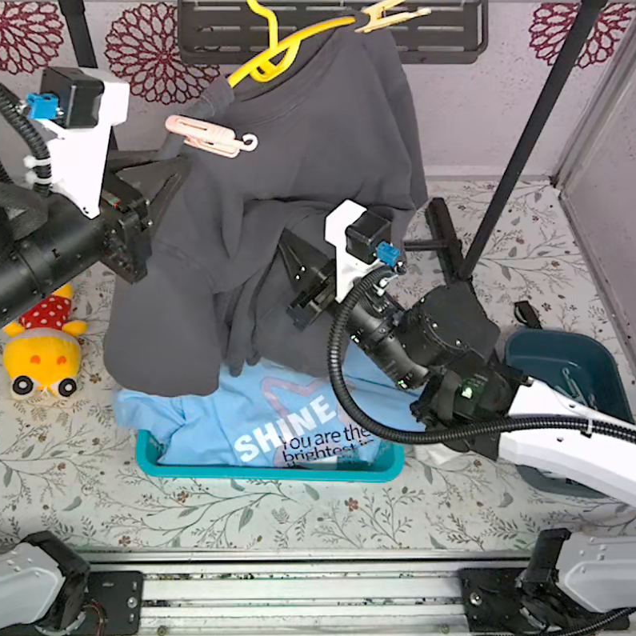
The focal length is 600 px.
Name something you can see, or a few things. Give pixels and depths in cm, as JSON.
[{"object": "teal laundry basket", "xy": [387, 474], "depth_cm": 76.3}]
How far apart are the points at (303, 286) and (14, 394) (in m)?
0.539
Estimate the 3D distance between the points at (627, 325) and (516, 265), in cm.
21.8
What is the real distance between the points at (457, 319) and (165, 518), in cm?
55.7
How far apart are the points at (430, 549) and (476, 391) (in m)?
0.394
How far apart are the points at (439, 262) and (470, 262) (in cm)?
9.7
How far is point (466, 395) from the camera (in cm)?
52.7
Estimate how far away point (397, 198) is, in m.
0.680
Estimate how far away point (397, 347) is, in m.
0.533
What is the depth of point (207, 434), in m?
0.792
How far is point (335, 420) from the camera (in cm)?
78.0
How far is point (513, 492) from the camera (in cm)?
84.7
